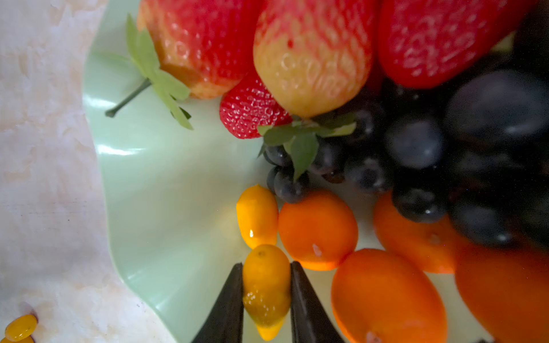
Prompt: If someone viewed this photo upside down, would the strawberries at <312, 59> look higher than the kumquat at <266, 293> to them?
Response: no

Prompt: If your eyes travel down the frame, which of the tangerines at <317, 229> or the strawberries at <312, 59> is the final one they meet?
Response: the tangerines

